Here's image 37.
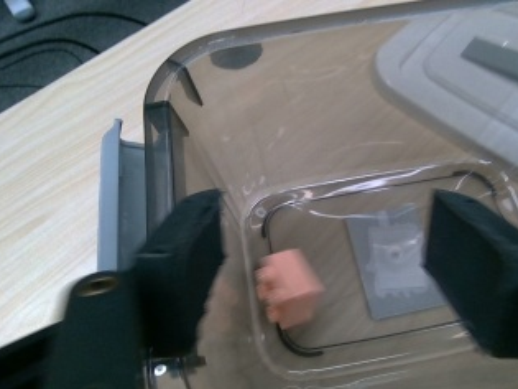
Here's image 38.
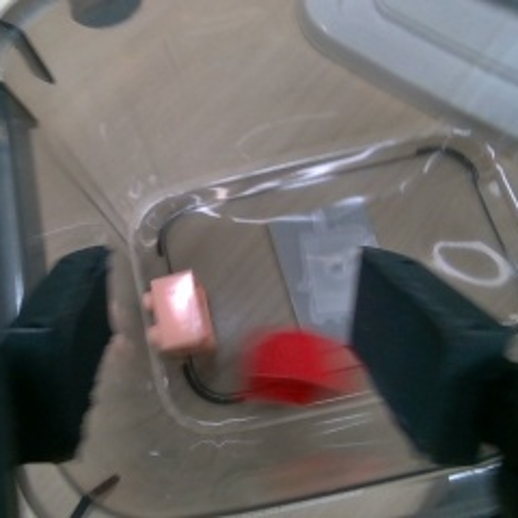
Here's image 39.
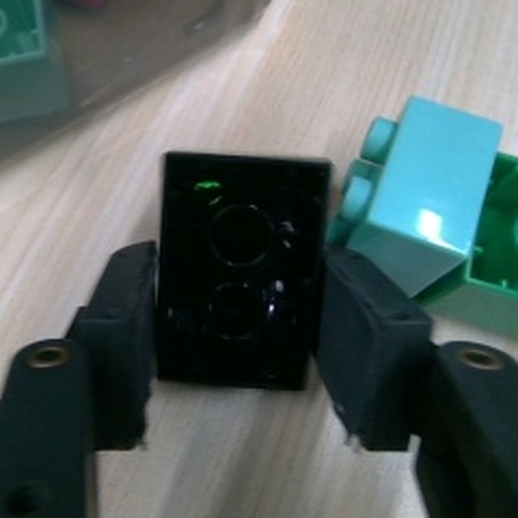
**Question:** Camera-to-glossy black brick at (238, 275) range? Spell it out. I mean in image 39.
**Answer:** three inches

